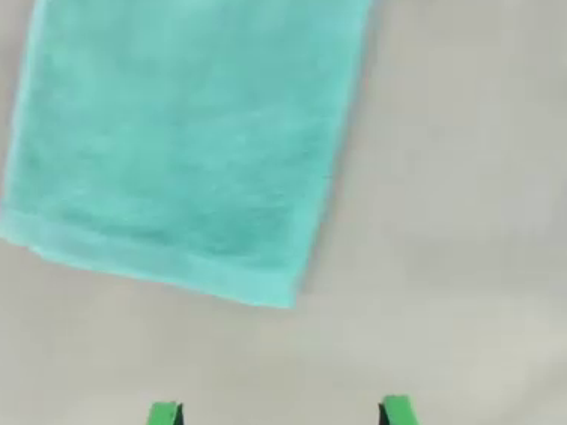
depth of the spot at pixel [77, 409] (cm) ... 31.6
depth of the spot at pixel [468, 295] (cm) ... 32.2
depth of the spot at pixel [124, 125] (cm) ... 28.6
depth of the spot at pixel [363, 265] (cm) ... 31.3
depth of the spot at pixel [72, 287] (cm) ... 30.2
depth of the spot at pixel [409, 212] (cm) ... 31.0
